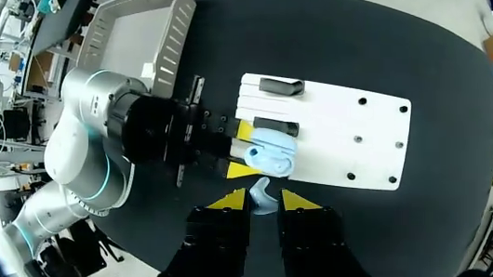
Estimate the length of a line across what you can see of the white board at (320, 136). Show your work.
True size ≈ 15.9 cm
Opposite edges: (313, 183), (328, 84)
Apparent size = √((328 − 313)² + (183 − 84)²) = 100 px
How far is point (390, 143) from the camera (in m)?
0.275
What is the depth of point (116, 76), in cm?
21.3
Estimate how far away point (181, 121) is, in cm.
20.4
